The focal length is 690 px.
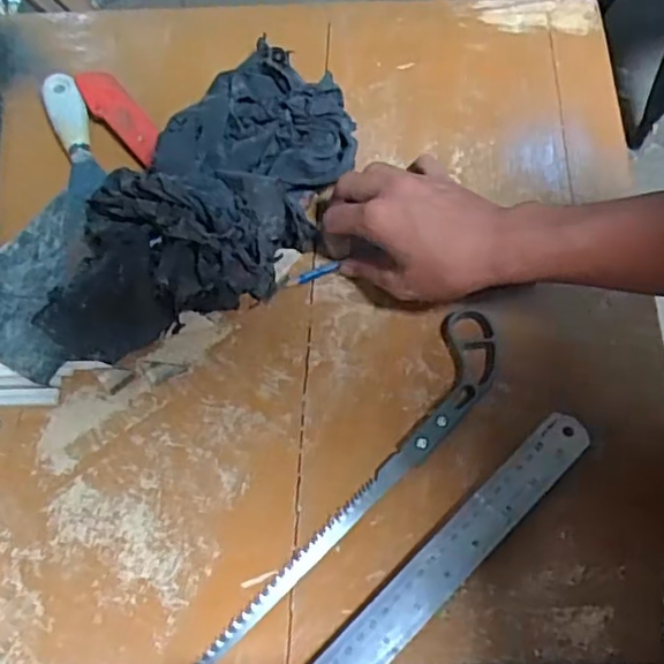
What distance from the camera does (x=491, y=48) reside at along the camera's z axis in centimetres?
60.4

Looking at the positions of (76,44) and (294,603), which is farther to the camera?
(76,44)

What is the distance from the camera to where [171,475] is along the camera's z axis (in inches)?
17.66

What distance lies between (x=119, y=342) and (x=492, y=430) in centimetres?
26.0

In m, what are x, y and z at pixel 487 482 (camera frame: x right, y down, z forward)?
(0.097, 0.094, 0.427)

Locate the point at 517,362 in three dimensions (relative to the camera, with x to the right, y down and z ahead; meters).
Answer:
(0.126, 0.021, 0.467)

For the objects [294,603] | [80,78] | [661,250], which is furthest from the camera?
[80,78]

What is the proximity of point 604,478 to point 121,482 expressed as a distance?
0.311 m

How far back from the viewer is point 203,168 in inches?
20.24

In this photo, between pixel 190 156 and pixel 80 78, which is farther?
pixel 80 78

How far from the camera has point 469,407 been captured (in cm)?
45.2

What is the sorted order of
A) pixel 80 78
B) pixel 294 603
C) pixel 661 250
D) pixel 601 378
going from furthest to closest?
pixel 80 78 → pixel 601 378 → pixel 294 603 → pixel 661 250

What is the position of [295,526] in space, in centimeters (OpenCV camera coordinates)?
(-2.3, 12.3, 43.3)

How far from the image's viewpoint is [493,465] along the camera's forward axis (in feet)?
1.431

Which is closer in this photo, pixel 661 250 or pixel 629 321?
pixel 661 250

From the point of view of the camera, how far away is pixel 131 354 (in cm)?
48.4

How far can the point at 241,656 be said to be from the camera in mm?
400

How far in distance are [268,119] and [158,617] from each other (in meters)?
0.366

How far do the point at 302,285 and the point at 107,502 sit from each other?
200mm

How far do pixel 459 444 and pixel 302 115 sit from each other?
0.933ft

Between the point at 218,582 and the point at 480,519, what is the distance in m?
0.164

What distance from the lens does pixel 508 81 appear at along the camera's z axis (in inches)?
22.98

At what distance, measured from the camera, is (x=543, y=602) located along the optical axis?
405mm
